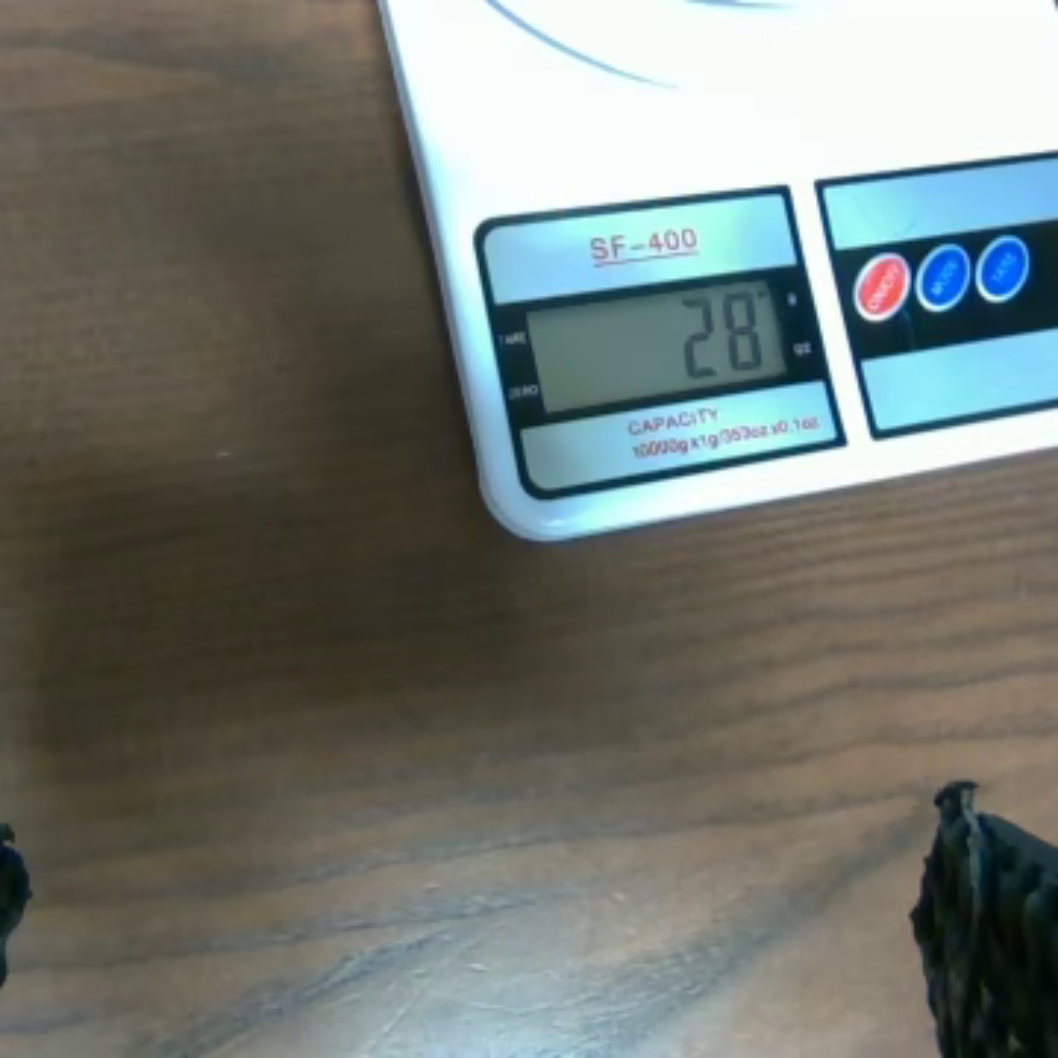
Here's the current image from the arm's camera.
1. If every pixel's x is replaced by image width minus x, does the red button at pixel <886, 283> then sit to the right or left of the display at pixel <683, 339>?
Left.
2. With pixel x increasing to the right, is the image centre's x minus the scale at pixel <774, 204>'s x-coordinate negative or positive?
Negative.
